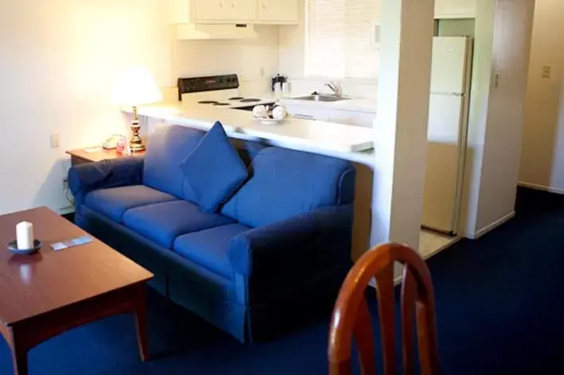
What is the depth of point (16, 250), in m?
2.727
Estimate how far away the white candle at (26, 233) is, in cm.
271.7
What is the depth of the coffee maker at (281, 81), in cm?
614.6
